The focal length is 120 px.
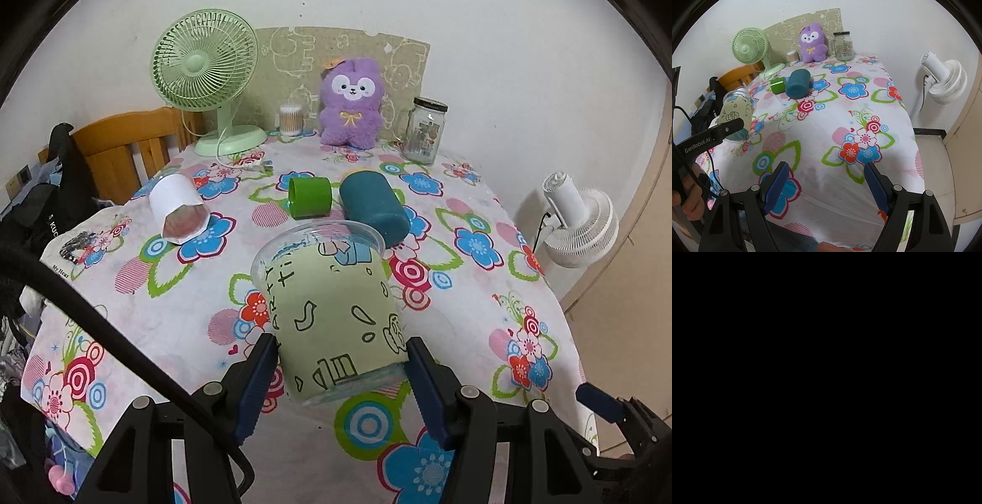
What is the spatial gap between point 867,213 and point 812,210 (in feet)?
0.248

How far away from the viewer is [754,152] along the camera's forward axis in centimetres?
22.6

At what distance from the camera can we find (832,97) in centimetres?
29.1

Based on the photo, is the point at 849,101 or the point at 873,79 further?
the point at 873,79

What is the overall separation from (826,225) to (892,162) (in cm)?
13.6

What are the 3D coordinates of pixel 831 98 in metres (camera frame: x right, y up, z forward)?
(0.014, 0.085, 0.290)

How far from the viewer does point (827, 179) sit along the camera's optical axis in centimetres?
16.7

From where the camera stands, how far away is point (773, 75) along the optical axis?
0.538 m

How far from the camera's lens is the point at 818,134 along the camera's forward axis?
0.735ft

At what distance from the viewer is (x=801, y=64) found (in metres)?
0.547

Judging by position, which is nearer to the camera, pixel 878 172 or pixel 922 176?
pixel 878 172

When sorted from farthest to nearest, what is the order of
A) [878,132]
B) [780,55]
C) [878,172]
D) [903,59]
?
[780,55]
[903,59]
[878,132]
[878,172]

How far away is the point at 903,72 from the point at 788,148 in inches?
29.22

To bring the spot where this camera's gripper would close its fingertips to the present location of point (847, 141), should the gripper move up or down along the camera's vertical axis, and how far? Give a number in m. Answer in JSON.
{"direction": "up", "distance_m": 0.021}

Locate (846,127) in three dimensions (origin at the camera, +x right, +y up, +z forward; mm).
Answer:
(39, 9, 223)

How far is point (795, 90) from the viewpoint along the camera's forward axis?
0.963 ft

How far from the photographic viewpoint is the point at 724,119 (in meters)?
0.132

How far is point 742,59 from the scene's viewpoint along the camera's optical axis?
0.420 meters

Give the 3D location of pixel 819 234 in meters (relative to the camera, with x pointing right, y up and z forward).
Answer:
(-0.009, -0.137, 0.115)

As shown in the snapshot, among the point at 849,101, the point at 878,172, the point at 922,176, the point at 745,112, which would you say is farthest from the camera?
the point at 849,101

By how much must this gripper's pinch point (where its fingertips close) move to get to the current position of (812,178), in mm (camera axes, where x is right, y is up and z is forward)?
(-22, -33, 44)

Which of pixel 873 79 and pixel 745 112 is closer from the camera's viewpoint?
pixel 745 112

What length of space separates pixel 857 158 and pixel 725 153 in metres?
0.342

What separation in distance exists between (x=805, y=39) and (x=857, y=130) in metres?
0.534

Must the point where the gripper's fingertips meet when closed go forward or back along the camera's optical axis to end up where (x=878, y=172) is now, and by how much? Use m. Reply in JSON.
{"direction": "back", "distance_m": 0.037}

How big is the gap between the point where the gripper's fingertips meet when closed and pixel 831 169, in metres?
0.052

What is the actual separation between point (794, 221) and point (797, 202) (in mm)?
32
